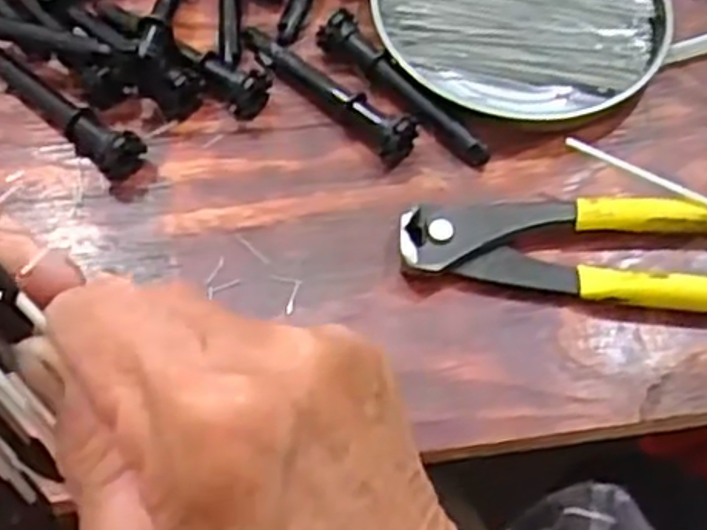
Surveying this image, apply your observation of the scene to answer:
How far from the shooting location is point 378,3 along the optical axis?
0.428 metres

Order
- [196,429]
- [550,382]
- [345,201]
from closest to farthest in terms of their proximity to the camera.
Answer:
[196,429]
[550,382]
[345,201]

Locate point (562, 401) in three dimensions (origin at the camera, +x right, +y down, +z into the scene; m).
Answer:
(0.079, 0.052, 0.354)

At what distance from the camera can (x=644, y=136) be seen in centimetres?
41.2

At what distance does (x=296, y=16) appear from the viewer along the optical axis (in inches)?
17.03

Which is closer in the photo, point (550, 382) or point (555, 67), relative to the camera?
point (550, 382)

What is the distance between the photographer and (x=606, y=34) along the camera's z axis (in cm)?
42.9

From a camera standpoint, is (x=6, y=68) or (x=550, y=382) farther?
(x=6, y=68)

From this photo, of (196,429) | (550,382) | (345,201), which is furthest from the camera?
(345,201)

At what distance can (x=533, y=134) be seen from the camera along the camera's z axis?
40.9cm

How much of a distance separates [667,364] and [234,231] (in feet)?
0.593

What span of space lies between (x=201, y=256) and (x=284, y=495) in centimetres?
21.6

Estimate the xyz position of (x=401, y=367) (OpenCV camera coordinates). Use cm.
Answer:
(1.8, 3.9, 35.7)

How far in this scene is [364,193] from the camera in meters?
0.397

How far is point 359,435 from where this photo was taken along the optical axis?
193 mm

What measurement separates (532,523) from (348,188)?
6.70 inches

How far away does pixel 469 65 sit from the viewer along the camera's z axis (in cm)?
42.5

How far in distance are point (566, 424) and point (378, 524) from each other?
17.8 centimetres

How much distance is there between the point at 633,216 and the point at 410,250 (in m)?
0.093

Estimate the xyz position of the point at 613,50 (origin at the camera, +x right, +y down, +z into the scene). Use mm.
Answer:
(120, -99, 427)

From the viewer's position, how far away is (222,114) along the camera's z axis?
0.413 m

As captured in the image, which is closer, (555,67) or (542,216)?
(542,216)

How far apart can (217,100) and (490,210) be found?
0.435ft
